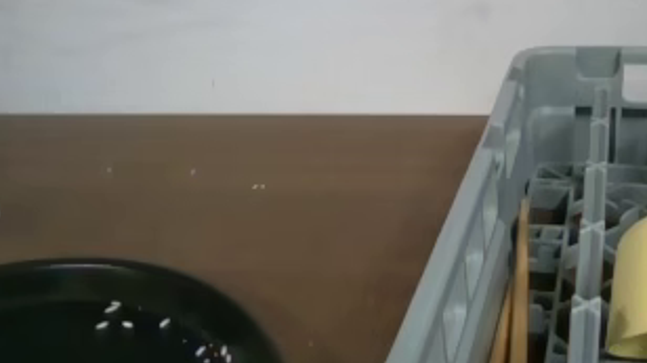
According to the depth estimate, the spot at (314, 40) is 640 millimetres from the camera.
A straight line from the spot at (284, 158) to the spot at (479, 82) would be 187 millimetres long.
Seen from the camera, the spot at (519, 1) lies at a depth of 564 millimetres.
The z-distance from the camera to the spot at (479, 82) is 607 millimetres.
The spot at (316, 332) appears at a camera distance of 391 millimetres.
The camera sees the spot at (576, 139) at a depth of 450 millimetres.
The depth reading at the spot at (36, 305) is 451 millimetres.
